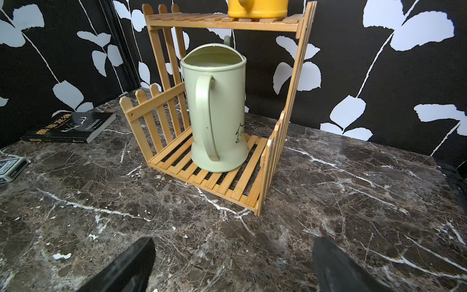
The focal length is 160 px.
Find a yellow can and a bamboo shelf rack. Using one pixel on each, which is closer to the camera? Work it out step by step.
Yellow can: at (239, 9), depth ≈ 23.3 cm
Bamboo shelf rack: at (171, 160), depth ≈ 40.1 cm
Comparison: 23.3 < 40.1
Closer to the camera: yellow can
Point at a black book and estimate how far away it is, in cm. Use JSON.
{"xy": [70, 127], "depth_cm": 52.4}
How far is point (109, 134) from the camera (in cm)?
51.9
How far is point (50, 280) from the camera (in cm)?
24.8
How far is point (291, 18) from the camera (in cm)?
23.8
